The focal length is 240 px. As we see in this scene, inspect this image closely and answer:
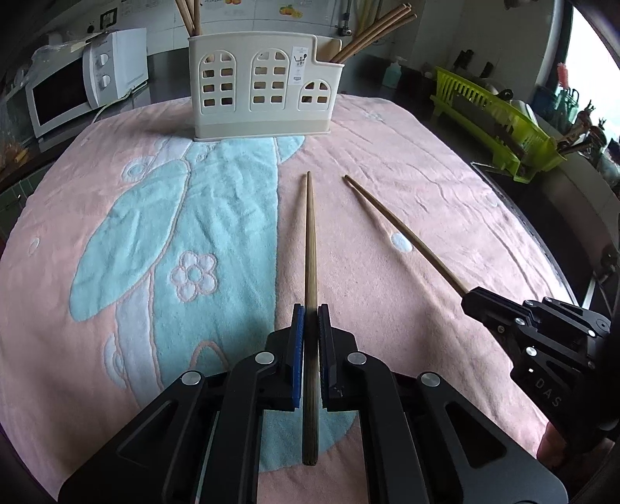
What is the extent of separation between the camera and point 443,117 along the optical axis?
634 mm

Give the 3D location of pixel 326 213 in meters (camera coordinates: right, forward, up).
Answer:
(0.013, 0.211, 0.033)

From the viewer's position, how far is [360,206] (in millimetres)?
225

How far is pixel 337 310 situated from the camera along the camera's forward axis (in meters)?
0.156

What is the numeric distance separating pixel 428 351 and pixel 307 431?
0.348 feet

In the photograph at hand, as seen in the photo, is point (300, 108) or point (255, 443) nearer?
point (255, 443)

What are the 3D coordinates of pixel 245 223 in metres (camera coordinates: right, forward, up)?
(-0.054, 0.190, 0.022)

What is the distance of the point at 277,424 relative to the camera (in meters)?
0.106

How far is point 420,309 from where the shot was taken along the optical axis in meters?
0.165

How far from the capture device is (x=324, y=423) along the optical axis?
110mm

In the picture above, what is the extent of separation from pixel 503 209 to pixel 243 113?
409mm

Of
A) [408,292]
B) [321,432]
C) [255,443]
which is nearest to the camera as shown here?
[255,443]

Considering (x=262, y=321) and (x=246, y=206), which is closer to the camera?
(x=262, y=321)

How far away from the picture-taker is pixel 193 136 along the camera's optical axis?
0.901ft

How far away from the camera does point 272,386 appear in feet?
0.228

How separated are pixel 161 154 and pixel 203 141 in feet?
0.191

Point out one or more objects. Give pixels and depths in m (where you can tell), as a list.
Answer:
- lime-green dish rack [495,120]: 0.434 m
- soap bottle [393,72]: 0.776 m
- white microwave [78,92]
- cream utensil caddy [264,89]: 0.238 m

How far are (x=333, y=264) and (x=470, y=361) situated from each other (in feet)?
0.445
